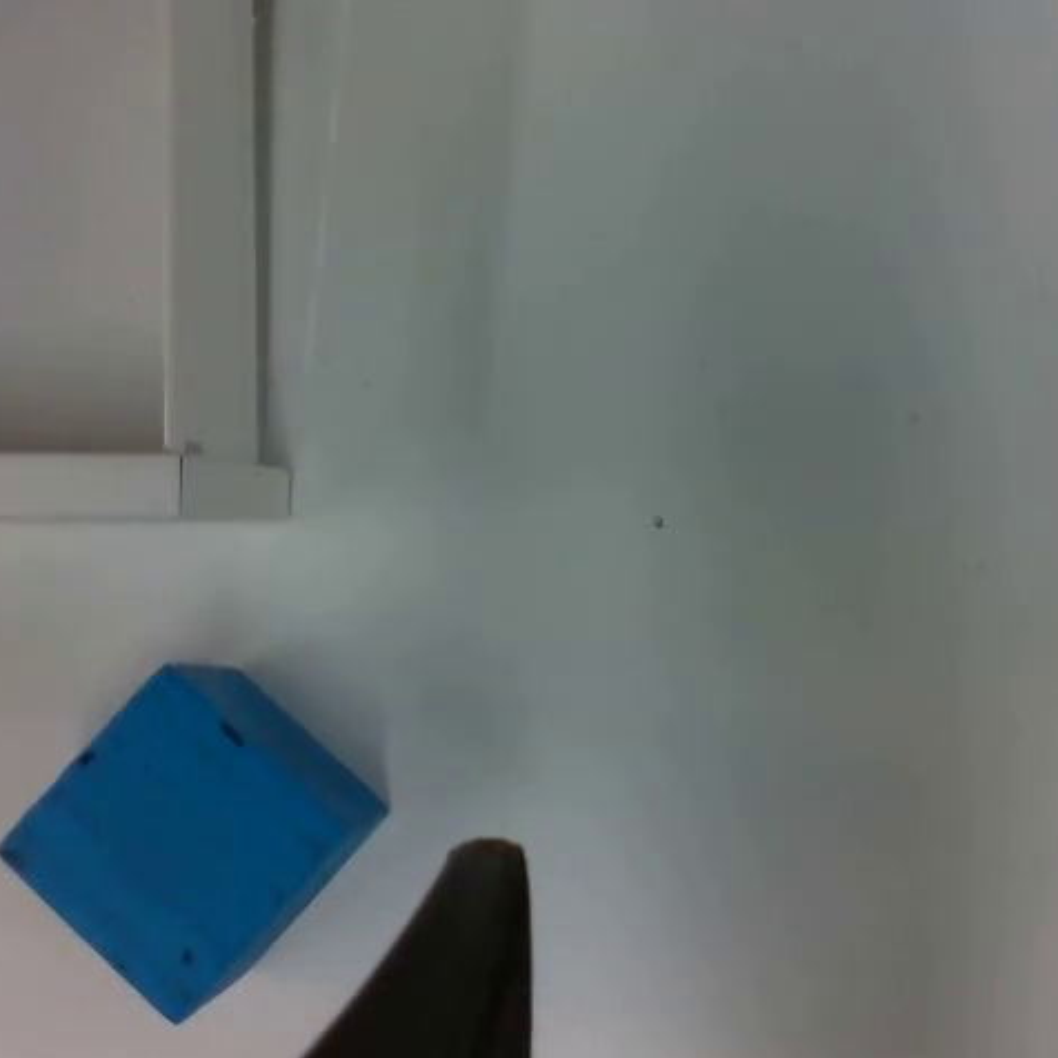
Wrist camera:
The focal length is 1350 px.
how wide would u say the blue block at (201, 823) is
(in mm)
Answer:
Approximately 62 millimeters.
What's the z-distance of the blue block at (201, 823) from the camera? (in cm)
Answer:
It's about 26.4 centimeters away.
